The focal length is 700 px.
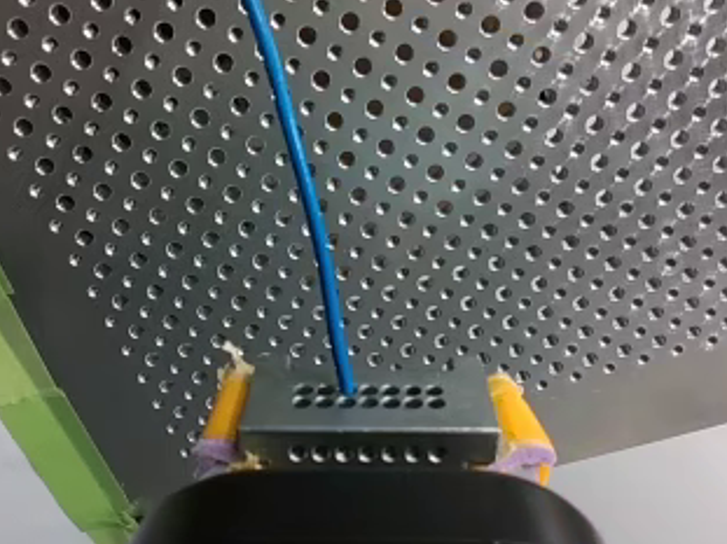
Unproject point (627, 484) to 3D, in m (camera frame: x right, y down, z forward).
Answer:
(0.175, 0.141, 0.465)

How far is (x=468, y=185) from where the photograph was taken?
0.358 m

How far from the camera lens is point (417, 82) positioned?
33.3cm

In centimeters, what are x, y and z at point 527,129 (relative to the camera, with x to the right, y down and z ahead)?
(8.0, -7.0, 34.8)

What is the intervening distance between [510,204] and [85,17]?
219mm

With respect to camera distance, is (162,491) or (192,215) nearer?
(192,215)

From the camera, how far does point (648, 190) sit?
1.200ft

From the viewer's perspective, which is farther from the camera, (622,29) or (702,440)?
(702,440)

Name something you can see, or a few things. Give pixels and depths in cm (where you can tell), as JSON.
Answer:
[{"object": "perforated table", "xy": [585, 201], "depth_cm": 36.6}, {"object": "blue cable", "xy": [307, 190]}, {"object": "small metal connector", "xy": [368, 419]}]

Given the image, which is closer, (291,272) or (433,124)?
(433,124)

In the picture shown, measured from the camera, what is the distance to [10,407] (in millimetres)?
409

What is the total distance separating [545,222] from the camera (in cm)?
37.0

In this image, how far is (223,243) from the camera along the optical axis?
0.366m

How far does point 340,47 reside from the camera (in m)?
0.326

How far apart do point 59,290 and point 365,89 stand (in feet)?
0.635

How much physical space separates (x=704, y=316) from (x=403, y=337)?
173 millimetres

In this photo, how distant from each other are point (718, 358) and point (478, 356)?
0.470 feet

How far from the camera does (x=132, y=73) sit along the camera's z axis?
0.324 metres
